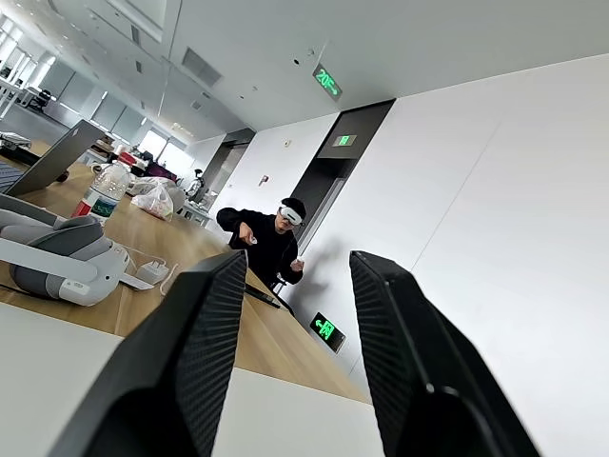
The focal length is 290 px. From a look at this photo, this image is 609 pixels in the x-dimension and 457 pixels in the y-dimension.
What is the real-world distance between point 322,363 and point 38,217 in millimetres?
705

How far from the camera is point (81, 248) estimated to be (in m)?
0.411

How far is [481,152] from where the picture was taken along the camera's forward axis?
194.5 cm

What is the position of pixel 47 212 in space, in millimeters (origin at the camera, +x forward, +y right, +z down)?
(522, -473, -58)

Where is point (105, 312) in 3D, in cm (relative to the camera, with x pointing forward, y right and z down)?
(44.5, -31.2, 10.5)

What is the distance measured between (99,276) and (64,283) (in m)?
0.040

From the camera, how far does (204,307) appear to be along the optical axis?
0.066m

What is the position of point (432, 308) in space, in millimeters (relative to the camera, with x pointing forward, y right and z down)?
(64, 28, 14)

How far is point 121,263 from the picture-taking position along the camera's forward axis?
456 mm

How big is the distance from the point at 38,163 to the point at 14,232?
399 millimetres

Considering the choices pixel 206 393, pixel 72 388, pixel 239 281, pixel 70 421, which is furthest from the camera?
pixel 72 388

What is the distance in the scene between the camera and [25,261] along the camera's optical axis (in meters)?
0.349

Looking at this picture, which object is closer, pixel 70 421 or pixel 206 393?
pixel 70 421

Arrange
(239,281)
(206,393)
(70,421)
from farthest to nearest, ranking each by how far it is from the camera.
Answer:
(239,281) → (206,393) → (70,421)

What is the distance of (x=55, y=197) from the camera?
0.797 metres

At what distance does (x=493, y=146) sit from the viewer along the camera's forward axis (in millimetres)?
1901

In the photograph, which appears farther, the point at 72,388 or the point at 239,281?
the point at 72,388

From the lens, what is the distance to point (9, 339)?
11.75 inches

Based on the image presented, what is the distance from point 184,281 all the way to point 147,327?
0.56 inches

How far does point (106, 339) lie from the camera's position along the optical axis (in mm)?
388

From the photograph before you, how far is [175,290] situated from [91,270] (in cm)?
42.9

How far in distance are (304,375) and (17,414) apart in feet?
1.685
